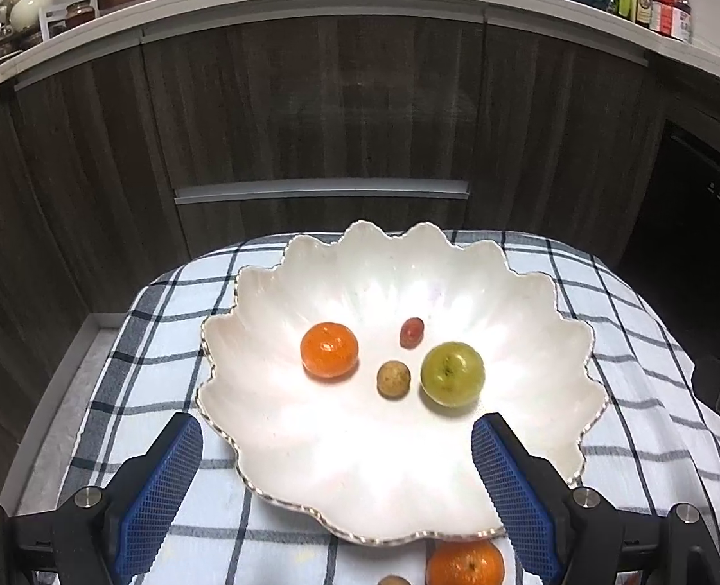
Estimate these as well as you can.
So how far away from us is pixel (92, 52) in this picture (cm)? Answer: 50.2 cm
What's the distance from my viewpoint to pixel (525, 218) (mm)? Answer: 768 mm
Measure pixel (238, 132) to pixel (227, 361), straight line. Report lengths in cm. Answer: 53.1 cm
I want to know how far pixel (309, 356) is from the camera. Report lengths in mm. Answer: 293 mm
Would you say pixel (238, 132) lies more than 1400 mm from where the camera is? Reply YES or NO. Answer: NO
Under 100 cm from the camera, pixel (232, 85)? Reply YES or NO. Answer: YES
